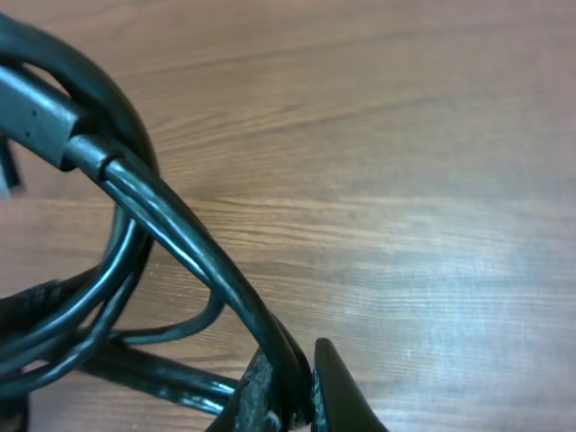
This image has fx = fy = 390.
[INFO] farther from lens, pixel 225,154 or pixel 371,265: pixel 225,154
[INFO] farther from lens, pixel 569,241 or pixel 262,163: pixel 262,163
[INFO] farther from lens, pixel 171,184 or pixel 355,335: pixel 171,184
